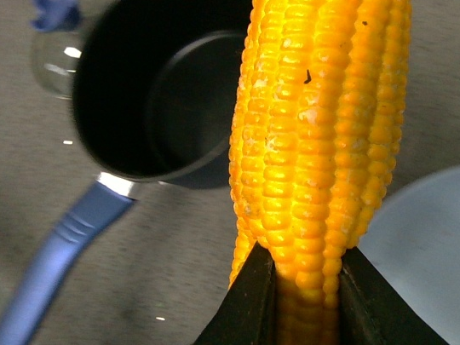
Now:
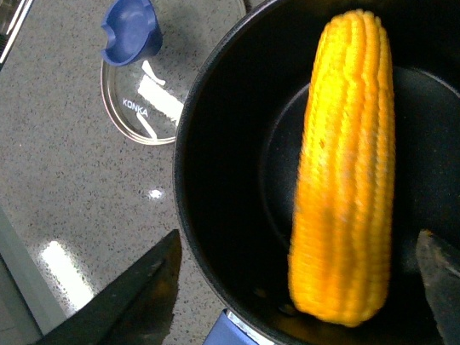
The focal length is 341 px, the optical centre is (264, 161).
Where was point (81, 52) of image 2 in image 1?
[18, 34]
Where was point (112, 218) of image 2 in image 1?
[33, 163]
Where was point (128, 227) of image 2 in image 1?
[46, 167]
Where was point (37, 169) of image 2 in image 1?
out of view
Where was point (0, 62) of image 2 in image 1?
out of view
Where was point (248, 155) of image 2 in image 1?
[138, 97]
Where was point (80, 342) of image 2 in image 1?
on the gripper
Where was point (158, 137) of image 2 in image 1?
hidden
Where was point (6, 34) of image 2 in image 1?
out of view
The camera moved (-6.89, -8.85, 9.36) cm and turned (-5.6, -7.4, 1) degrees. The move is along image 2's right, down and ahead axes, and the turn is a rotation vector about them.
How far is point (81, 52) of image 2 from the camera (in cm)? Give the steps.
Same point in image 1: (18, 34)
Lens distortion: small
Without the rotation = (18, 34) rotated by (5.6, 7.4, -1) degrees = (69, 10)
Shift in y = 10 - 52 = -42 px
Pixels from centre = 10 - 161 = -151 px
Depth = (focal length · move down - pixels from centre · move ahead) / shift = (341 · (-8.85) - (-151) · 9.36) / (-42) = (-3017.85 - (-1413.36)) / (-42) = -1604.49 / (-42) = 38.2 cm
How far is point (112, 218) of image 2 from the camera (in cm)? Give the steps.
Same point in image 1: (33, 163)
Lens distortion: small
Without the rotation = (33, 163) rotated by (5.6, 7.4, -1) degrees = (92, 134)
Shift in y = 134 - 218 = -84 px
Pixels from centre = 134 - 161 = -27 px
Depth = (focal length · move down - pixels from centre · move ahead) / shift = (341 · (-8.85) - (-27) · 9.36) / (-84) = (-3017.85 - (-252.72)) / (-84) = -2765.13 / (-84) = 32.9 cm
